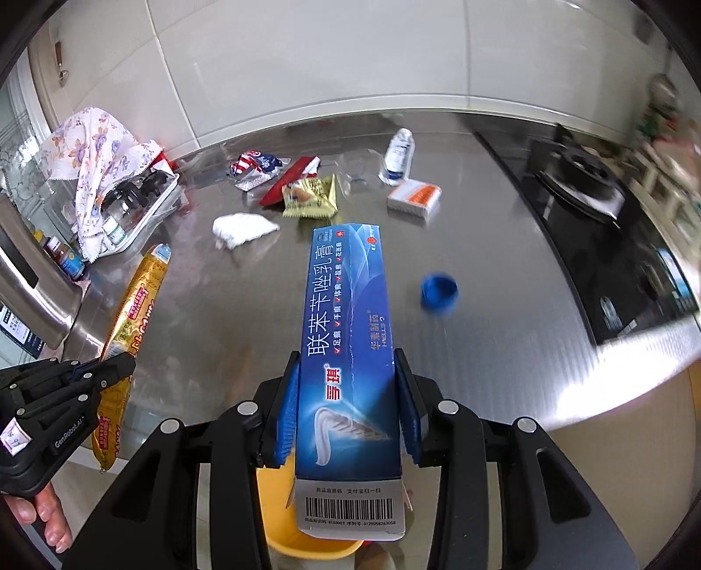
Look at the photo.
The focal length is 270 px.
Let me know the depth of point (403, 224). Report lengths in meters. 0.296 m from the camera.
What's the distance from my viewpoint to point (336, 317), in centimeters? Somewhere near 11.8 cm.
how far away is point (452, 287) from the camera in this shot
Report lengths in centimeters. Approximately 22.5 cm.
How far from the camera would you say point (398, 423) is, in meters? Approximately 0.089 m.
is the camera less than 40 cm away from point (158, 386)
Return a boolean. true
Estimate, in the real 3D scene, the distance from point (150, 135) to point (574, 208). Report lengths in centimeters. Roughly 87.5 cm in a straight line.
